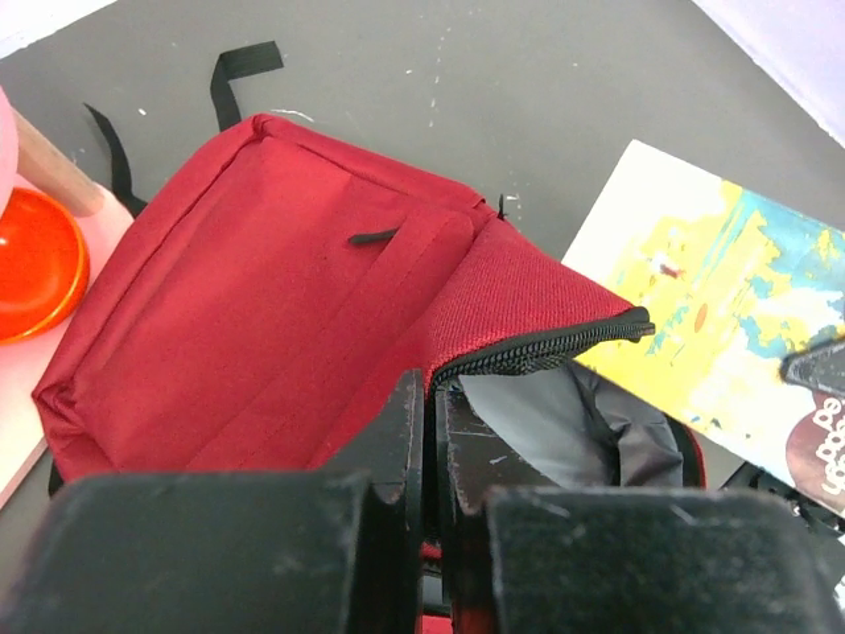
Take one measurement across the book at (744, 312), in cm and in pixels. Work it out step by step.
Real span ~ 12.6 cm
Opposite edges: (682, 421), (800, 215)
Apparent span = sqrt((800 - 682)**2 + (421 - 215)**2) = 237 px
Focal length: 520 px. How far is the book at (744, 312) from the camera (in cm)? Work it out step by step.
Distance = focal length * real span / apparent span = 520 * 12.6 / 237 = 27.6 cm
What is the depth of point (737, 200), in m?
0.28
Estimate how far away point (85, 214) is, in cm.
40.2
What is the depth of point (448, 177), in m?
0.48
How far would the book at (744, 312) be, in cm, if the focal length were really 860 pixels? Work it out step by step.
Distance = focal length * real span / apparent span = 860 * 12.6 / 237 = 45.7 cm
